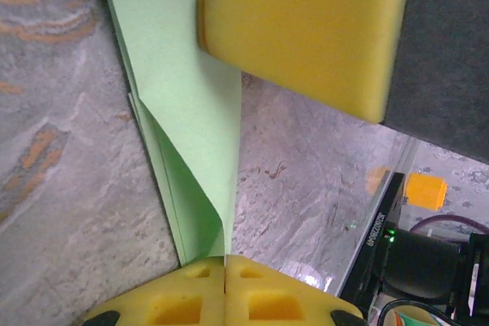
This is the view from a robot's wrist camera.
the creased green sheet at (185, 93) offset from gripper (L/R) = 0.9 centimetres left
the creased green sheet depth from viewpoint = 7.5 centimetres
Cam view up-or-down from the tool axis for the creased green sheet = Up
